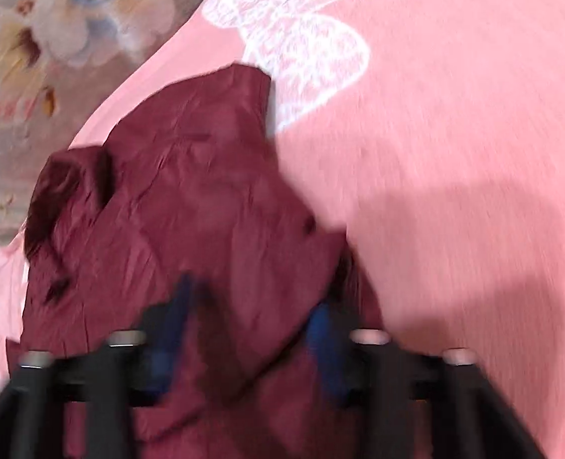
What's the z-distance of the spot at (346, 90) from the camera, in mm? 154 millimeters
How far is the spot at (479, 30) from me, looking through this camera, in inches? 4.4 inches
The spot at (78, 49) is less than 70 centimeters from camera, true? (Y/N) Y
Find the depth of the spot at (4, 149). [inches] 13.2 inches
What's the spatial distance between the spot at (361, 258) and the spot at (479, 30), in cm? 13.3 centimeters
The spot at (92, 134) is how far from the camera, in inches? 14.3 inches
